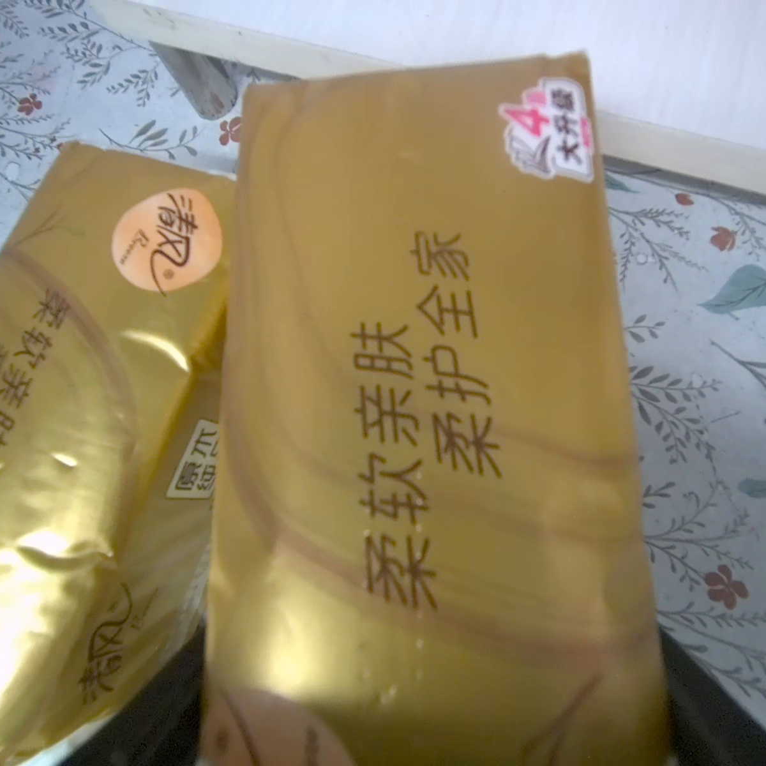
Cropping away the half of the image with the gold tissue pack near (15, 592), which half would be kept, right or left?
right
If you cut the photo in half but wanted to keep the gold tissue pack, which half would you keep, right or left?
left
